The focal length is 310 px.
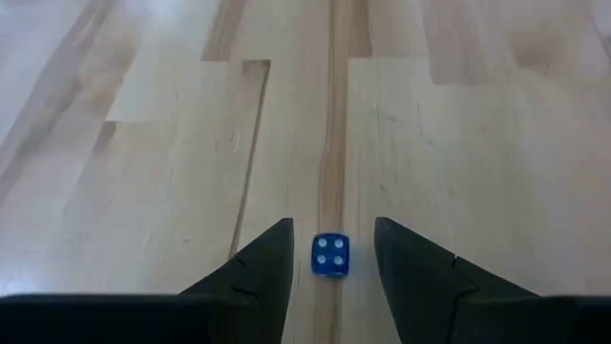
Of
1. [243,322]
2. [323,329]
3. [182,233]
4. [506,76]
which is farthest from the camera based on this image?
[506,76]

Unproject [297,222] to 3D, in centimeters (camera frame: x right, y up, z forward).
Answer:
(-0.5, -2.0, 13.1)

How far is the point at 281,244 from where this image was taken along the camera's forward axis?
3.26 inches

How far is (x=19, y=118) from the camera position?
0.175 meters

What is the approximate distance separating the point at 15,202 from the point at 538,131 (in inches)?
9.87

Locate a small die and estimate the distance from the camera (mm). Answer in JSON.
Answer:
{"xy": [331, 255], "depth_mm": 116}

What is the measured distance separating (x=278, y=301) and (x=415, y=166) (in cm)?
9.0

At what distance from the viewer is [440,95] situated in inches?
6.12

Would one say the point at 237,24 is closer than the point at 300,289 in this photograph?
No

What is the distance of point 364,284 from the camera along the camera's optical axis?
11.7cm

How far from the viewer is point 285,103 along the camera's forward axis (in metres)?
0.162

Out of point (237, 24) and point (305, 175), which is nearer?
point (305, 175)

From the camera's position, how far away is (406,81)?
16.1 centimetres

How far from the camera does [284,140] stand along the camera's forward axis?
0.496 feet

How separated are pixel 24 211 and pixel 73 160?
31 mm

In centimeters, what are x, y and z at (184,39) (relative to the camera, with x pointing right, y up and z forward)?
(-7.8, 8.5, 19.4)

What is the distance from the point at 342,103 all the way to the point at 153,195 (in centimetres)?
10.2

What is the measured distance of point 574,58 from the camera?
158 mm
